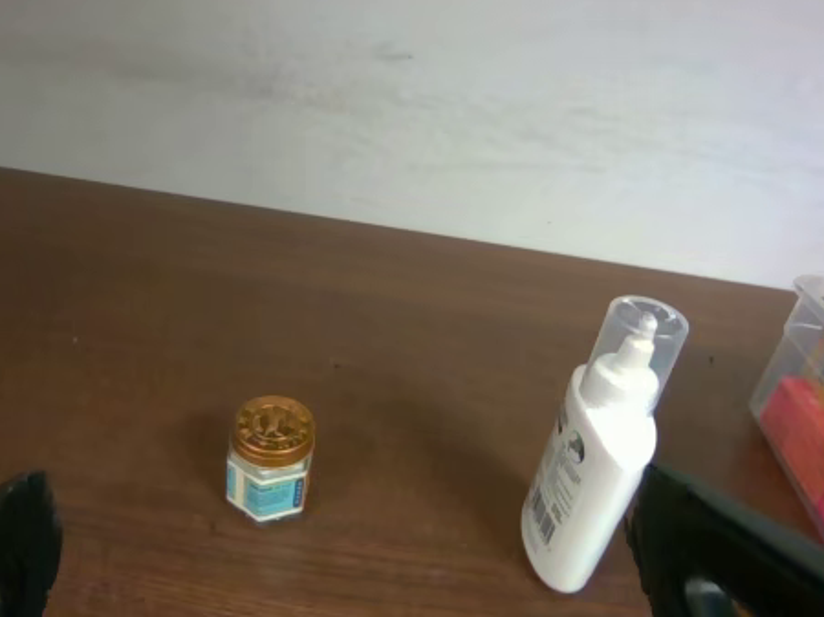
Decreasing the gripper's distance from the jar @ (273, 432) requires a lateral move to the left.
Measured against the bottle @ (599, 451), the jar @ (273, 432) falls to the left in the image.
